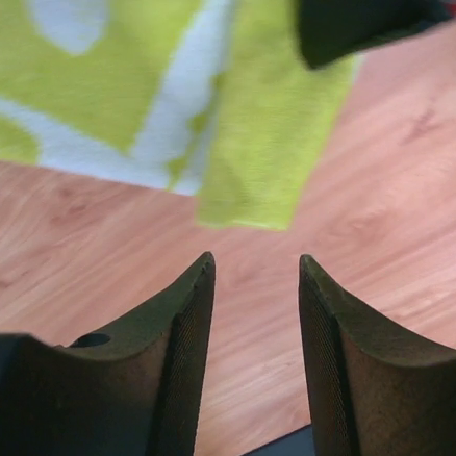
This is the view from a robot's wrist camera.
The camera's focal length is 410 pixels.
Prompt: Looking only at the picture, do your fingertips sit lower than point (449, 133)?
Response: yes

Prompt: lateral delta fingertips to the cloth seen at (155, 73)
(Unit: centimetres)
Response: left: 4.5 cm

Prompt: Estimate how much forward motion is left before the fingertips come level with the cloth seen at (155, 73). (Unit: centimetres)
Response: about 8.0 cm

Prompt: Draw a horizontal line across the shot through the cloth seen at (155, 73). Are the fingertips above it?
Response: no

